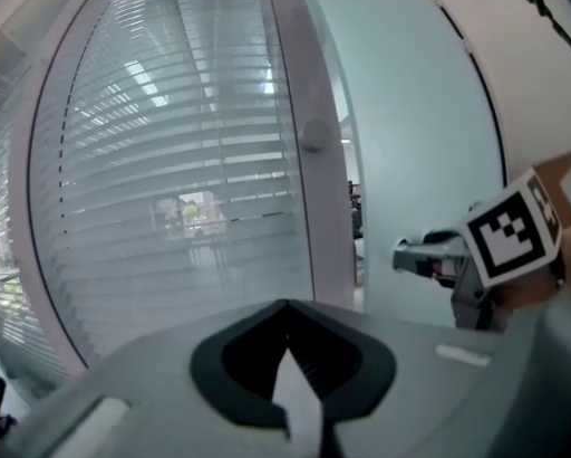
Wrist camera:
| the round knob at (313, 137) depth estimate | 0.160 m |
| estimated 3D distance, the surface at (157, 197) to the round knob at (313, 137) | 0.172 m |
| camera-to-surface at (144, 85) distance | 0.113 m |
